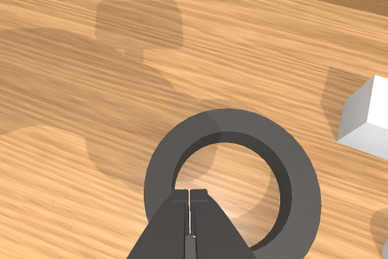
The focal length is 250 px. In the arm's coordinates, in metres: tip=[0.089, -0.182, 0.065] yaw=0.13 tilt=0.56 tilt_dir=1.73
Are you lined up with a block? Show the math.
Block: pixel (369, 118)
Spot straight below the gripper: (190, 211)
Offset right in the image: about 0.116 m
Offset up in the image: about 0.049 m
Image right, in the arm's axes = (cos(yaw), sin(yaw)) = (cos(0.13), sin(0.13)) = (0.992, 0.130)
Image up, in the arm's axes = (-sin(yaw), cos(yaw)) = (-0.130, 0.992)
Move = offset right * image right + offset up * image up = 0.116 * (0.992, 0.130) + 0.049 * (-0.130, 0.992) = (0.109, 0.064) m
Goal = tip + move = (0.089, -0.182) + (0.109, 0.064) = (0.198, -0.118) m
Length of the move = sqrt(0.109^2 + 0.064^2) = 0.126 m
Lined up (within 0.02 m)? 0.126 >= 0.02, so no
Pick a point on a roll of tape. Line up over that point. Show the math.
Roll of tape: pixel (276, 154)
Spot straight below the gripper: (190, 211)
Offset right in the image: about 0.059 m
Offset up in the image: about 0.032 m
Image right, in the arm's axes = (cos(yaw), sin(yaw)) = (cos(0.13), sin(0.13)) = (0.992, 0.130)
Image up, in the arm's axes = (-sin(yaw), cos(yaw)) = (-0.130, 0.992)
Move = offset right * image right + offset up * image up = 0.059 * (0.992, 0.130) + 0.032 * (-0.130, 0.992) = (0.054, 0.039) m
Goal = tip + move = (0.089, -0.182) + (0.054, 0.039) = (0.143, -0.143) m
Length of the move = sqrt(0.054^2 + 0.039^2) = 0.067 m
Lined up before moving (within 0.02 m)? 0.067 >= 0.02, so no
